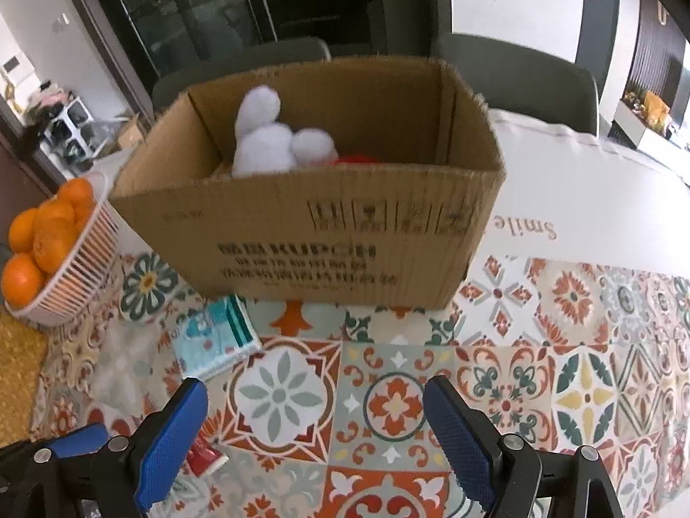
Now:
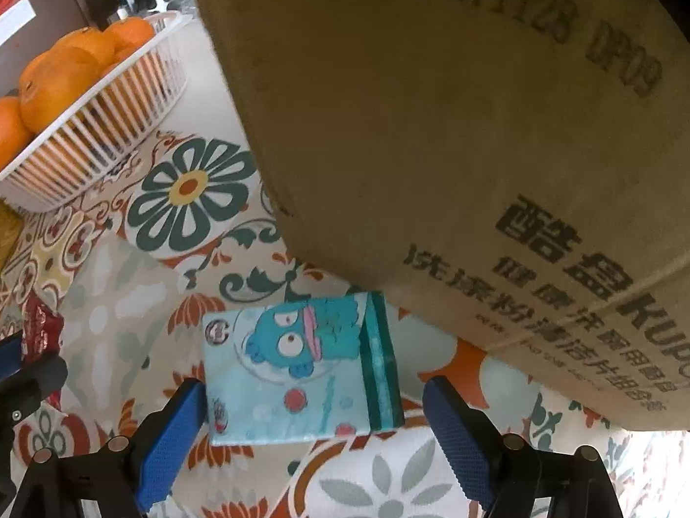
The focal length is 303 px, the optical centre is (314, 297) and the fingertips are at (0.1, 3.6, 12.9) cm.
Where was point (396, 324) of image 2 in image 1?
[253, 306]
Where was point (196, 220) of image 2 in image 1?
[157, 297]
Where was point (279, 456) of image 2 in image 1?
[218, 384]
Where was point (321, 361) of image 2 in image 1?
[214, 327]
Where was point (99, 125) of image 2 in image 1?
[87, 261]
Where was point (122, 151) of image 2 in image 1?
[104, 273]
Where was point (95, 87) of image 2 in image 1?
[79, 239]
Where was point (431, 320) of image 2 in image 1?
[269, 298]
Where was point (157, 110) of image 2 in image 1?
[114, 242]
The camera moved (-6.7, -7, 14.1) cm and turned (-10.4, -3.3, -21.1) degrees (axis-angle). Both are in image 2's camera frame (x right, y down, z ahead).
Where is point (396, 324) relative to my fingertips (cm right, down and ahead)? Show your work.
Match in image 1: (253, 306)
Lens distortion: small
Corrected for the turn = (253, 306) rotated by (10.4, 3.3, 21.1) degrees = (281, 232)
Disparity in x = 281 - 396 = -115 px
Pixels from centre = 281 - 314 = -33 px
Depth = (focal length * move right - pixels from centre * move ahead) / disparity = (303 * (-6.7) - (-33) * 14.1) / (-115) = (-2030.1 - (-465.3)) / (-115) = -1564.8 / (-115) = 13.6 cm
Right of the camera = (x - centre x) * depth / focal length = (396 - 314) * 13.6 / 303 = 3.7 cm
Down from the camera = (y - centre y) * depth / focal length = (324 - 297) * 13.6 / 303 = 1.2 cm
Offset = (right, down, depth) - fingertips = (3.7, 1.2, 13.6) - (0.1, 3.6, 12.9) = (3.6, -2.4, 0.7) cm
Between the fingers? no
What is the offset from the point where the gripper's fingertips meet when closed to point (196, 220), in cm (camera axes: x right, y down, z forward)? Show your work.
Match in image 1: (157, 297)
Lens distortion: too large to triangulate
Depth by eye ≈ 16.4 cm
Right of the camera ≈ -6.9 cm
Down from the camera ≈ -4.5 cm
Offset = (right, down, depth) - fingertips = (-6.9, -4.5, 16.4) - (0.1, 3.6, 12.9) = (-7.0, -8.1, 3.5) cm
Between the fingers? no
